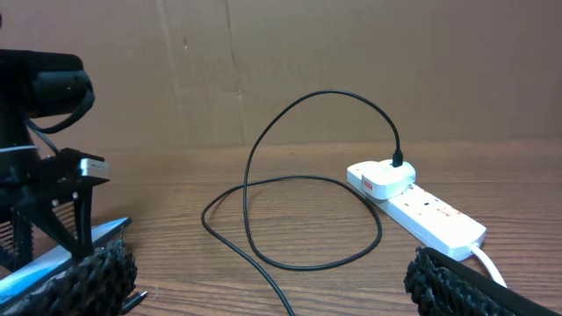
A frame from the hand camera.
whether the surface at 496,79 is farther from the viewer than the surface at 190,211 Yes
whether the surface at 228,78 is farther from the viewer than the surface at 114,285 Yes
whether the surface at 418,53 is farther from the viewer than the surface at 255,232 Yes
Estimate how far from the lens the surface at 61,64 is. A rough figure will do. 315 mm
Distance from the surface at 255,232 to the surface at 418,53? A rough figure will do. 446 mm
Length of the straight line joining the surface at 114,285 and the surface at 228,78? A rough figure will do. 562 mm
